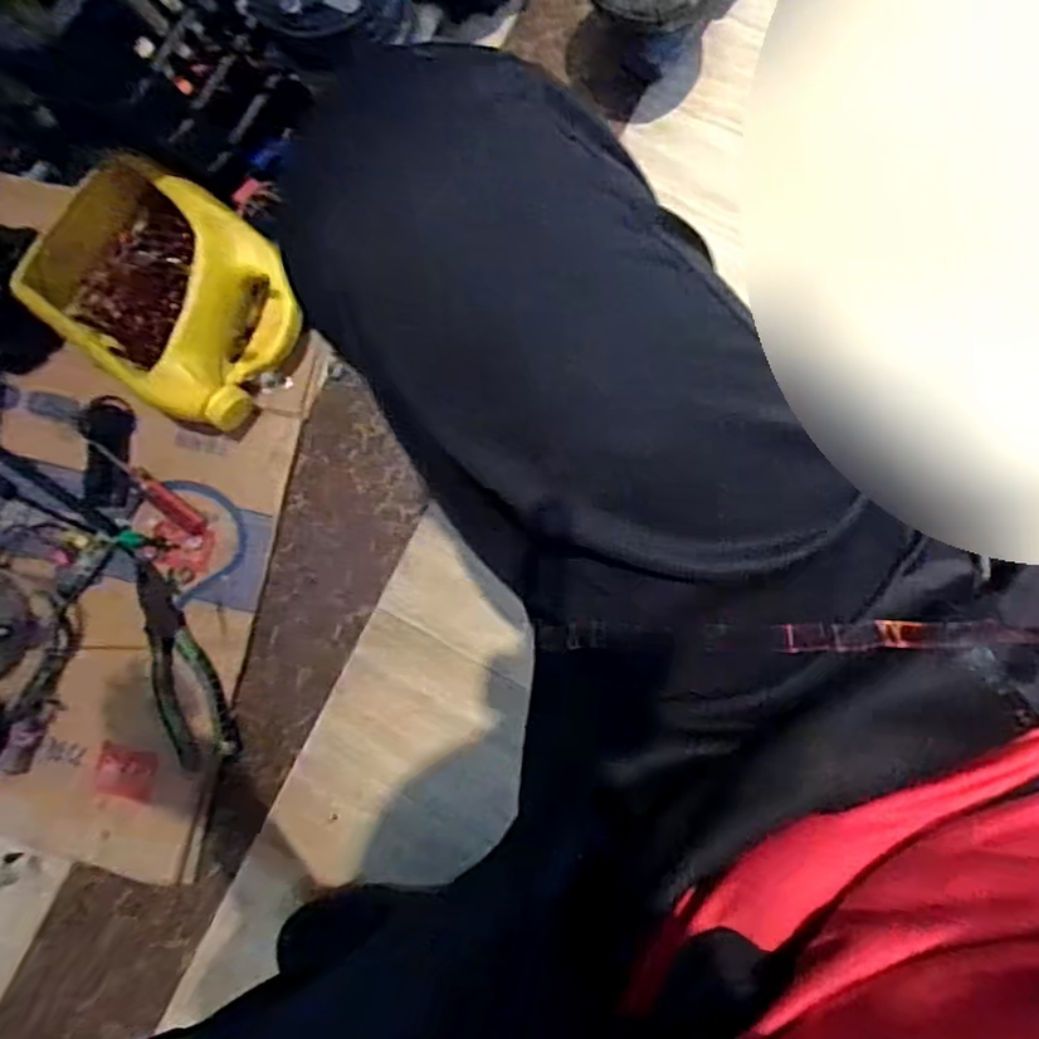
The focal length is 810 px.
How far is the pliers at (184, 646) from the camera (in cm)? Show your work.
Edges: (146, 559), (222, 763)
Actual size across the view ≈ 20.7 cm
Size in the image = √((222 − 146)² + (763 − 559)²) = 218 px
Depth = focal length × actual size / size in the image = 810 × 20.7 / 218 = 76.9 cm
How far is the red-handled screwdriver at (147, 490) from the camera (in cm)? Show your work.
Edges: (96, 442), (201, 537)
Actual size across the view ≈ 13.9 cm
Size in the image = √((201 − 96)² + (537 − 442)²) = 142 px
Depth = focal length × actual size / size in the image = 810 × 13.9 / 142 = 79.3 cm
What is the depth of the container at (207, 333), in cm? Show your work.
Edges: (35, 238), (255, 414)
Actual size across the view ≈ 27.8 cm
Size in the image = √((255 − 35)² + (414 − 238)²) = 282 px
Depth = focal length × actual size / size in the image = 810 × 27.8 / 282 = 79.9 cm
